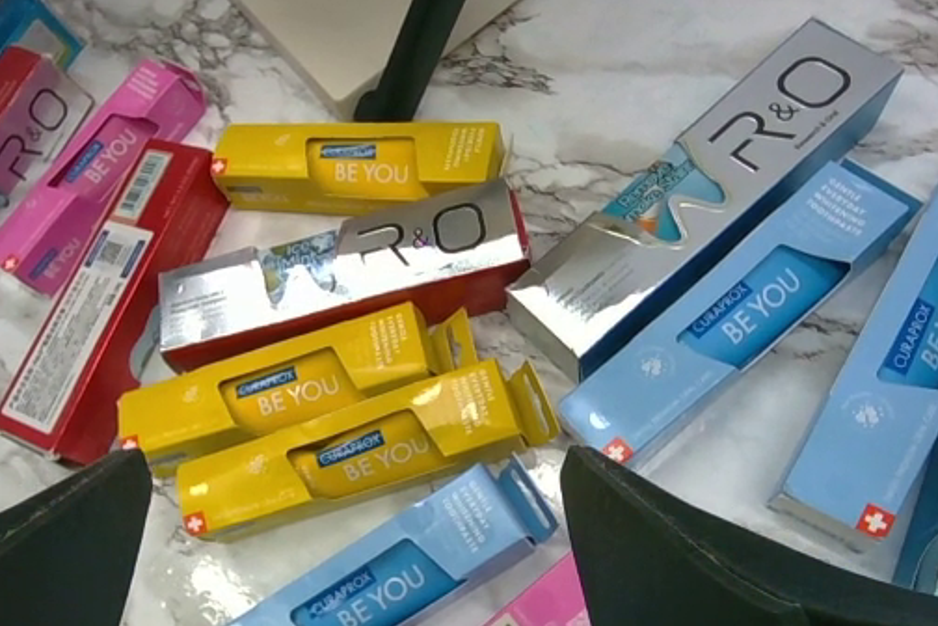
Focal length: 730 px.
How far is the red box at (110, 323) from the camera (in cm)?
39.2
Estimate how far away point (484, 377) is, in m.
0.32
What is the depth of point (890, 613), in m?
0.06
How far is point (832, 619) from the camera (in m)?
0.06
